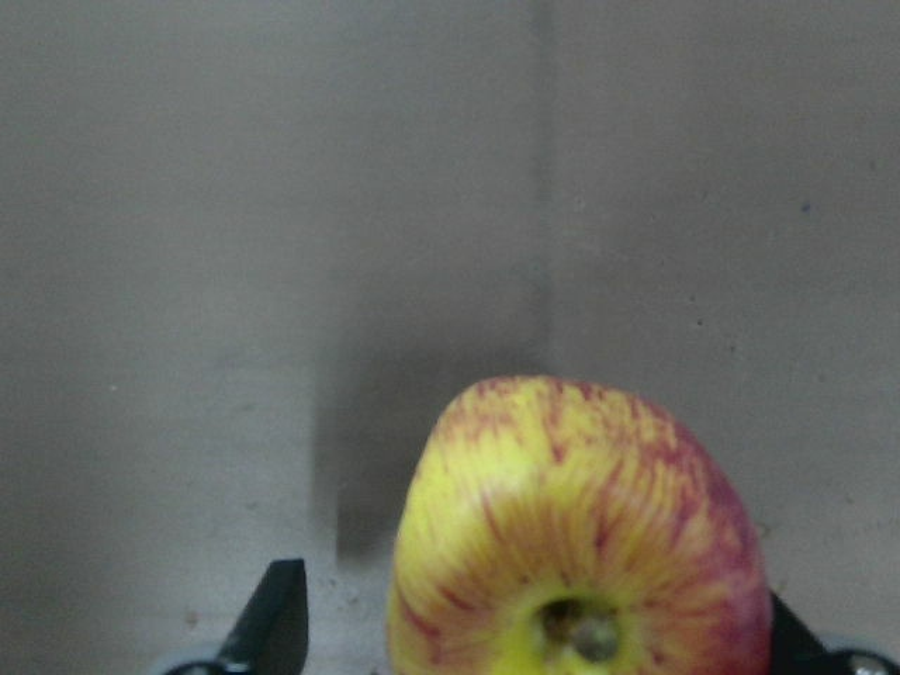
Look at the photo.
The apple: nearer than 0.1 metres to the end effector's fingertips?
Yes.

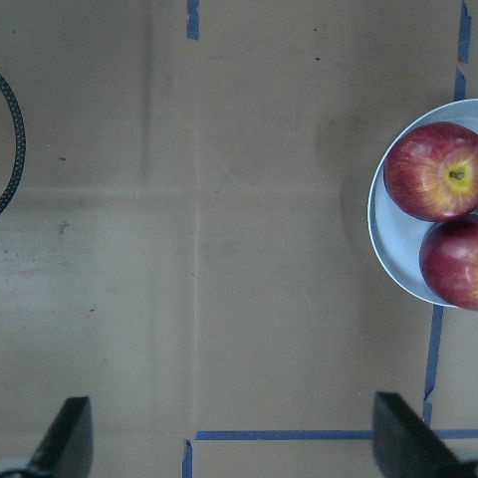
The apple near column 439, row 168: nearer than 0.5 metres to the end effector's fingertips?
Yes.

